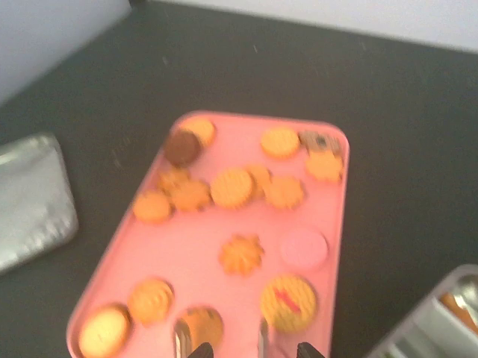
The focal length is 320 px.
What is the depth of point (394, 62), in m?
0.480
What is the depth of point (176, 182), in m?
0.362
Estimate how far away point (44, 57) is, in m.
0.627
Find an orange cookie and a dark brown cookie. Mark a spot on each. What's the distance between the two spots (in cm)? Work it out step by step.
Orange cookie: pixel (279, 138), depth ~ 39.1 cm
Dark brown cookie: pixel (183, 145), depth ~ 38.1 cm
Gap in the image plane ~ 11.5 cm
Depth gap = 39.1 - 38.1 = 1.0 cm
Distance = sqrt(gap in the image plane**2 + depth gap**2) = sqrt(11.5**2 + 1.0**2) = 11.5 cm
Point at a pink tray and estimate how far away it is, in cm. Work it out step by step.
Location: (167, 250)
Edge pixels: (116, 232), (339, 252)
Size in the image = sqrt((339 - 116)**2 + (252 - 232)**2) = 224 px
Real size ~ 22.5 cm
Distance = focal length * real size / size in the image = 320 * 22.5 / 224 = 32.1 cm
